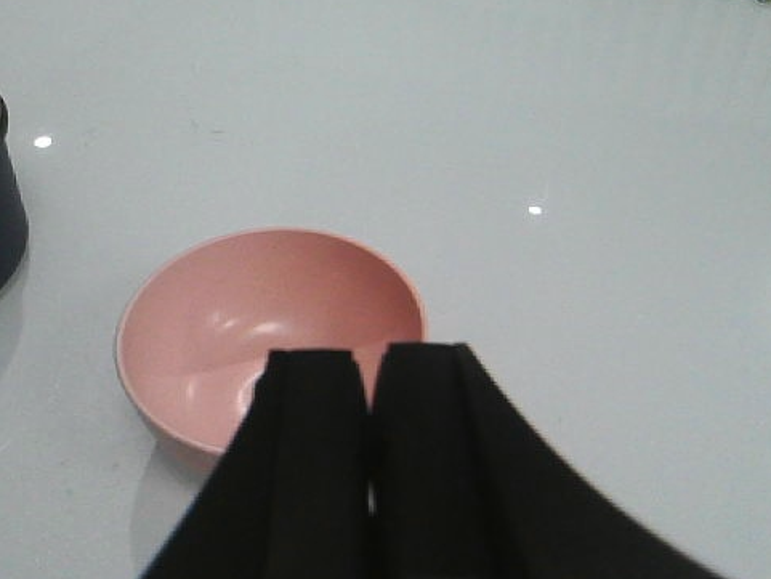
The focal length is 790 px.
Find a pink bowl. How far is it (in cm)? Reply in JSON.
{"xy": [246, 308], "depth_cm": 39.5}
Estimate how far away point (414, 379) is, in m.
0.10
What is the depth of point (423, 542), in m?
0.08
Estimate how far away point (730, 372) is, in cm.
40.4
